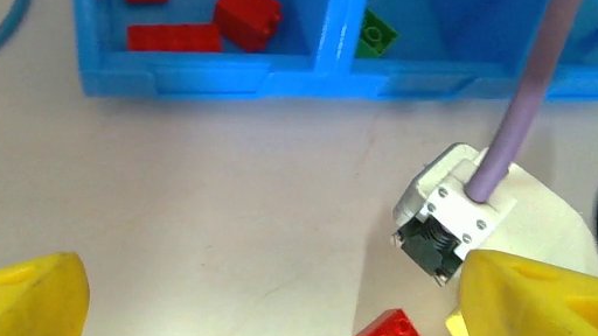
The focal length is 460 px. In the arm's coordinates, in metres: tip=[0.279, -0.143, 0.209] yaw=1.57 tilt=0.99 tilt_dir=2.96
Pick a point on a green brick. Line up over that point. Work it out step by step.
Green brick: pixel (375, 35)
Going straight down, the gripper lands at: (182, 332)
Gap right in the picture ≈ 0.131 m
Gap up in the picture ≈ 0.212 m
Picture right, in the arm's axes = (cos(yaw), sin(yaw)) = (cos(1.57), sin(1.57)) = (0.001, 1.000)
Picture up, in the arm's axes = (-sin(yaw), cos(yaw)) = (-1.000, 0.001)
Move = gap right × picture right + gap up × picture up = 0.131 × (0.001, 1.000) + 0.212 × (-1.000, 0.001) = (-0.212, 0.131) m
Goal = tip + move = (0.279, -0.143) + (-0.212, 0.131) = (0.067, -0.012) m
Length of the move = √((-0.212)² + 0.131²) = 0.249 m
Lined up to begin with (within 0.02 m)? 0.249 ≥ 0.02, so no
